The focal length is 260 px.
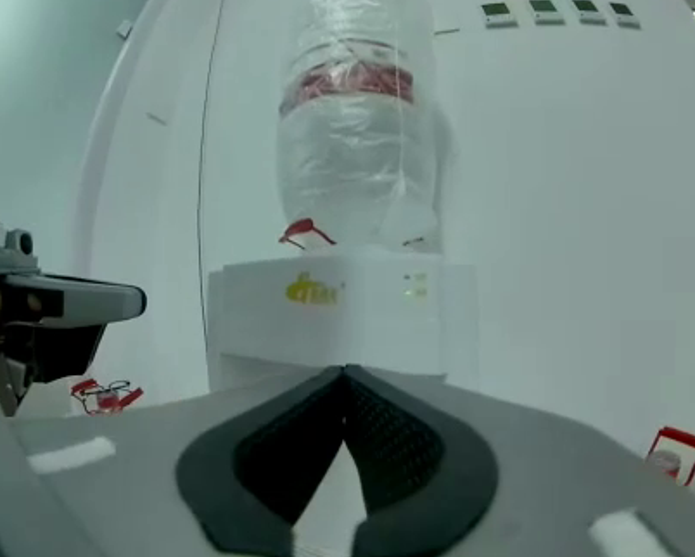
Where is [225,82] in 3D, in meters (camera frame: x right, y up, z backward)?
(-0.428, 0.663, -0.694)

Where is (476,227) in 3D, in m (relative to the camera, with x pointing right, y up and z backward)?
(0.254, 0.095, -0.477)

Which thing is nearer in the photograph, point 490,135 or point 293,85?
point 293,85

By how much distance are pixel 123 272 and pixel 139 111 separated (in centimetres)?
58.3

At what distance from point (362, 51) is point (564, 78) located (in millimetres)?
505

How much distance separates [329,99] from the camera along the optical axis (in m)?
0.290

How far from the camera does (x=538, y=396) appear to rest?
1.432ft

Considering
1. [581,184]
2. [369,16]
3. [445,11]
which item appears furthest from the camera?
[445,11]

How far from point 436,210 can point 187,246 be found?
0.705 metres

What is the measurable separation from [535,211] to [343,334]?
1.486ft

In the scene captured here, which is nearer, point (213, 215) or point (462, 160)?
point (462, 160)

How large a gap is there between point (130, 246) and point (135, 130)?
1.375ft

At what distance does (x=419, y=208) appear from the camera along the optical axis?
0.332 m

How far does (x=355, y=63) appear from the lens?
28.4 centimetres

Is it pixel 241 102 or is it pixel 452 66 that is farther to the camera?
pixel 241 102

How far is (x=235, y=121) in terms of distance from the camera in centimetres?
66.7

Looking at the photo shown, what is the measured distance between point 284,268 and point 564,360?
536 mm

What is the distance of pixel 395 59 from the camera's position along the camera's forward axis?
0.971 feet

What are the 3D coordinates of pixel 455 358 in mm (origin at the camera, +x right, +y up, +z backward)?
(93, -71, -218)

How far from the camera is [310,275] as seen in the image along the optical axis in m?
0.254

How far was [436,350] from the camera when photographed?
8.57 inches

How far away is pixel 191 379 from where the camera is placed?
0.712 m

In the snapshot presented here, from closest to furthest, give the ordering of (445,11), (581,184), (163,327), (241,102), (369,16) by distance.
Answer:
(369,16) → (581,184) → (445,11) → (241,102) → (163,327)
